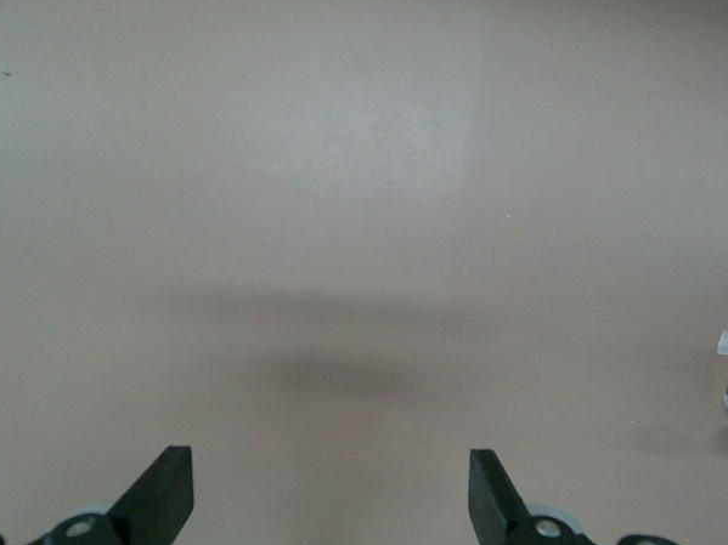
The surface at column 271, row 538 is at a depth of sixty-one centimetres.
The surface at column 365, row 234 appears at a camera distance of fifty-five centimetres.
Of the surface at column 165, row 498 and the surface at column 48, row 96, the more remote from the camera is the surface at column 48, row 96.
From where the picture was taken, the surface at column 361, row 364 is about fifty-eight centimetres away.
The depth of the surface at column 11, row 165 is fifty-three centimetres.
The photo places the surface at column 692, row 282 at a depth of fifty-six centimetres.
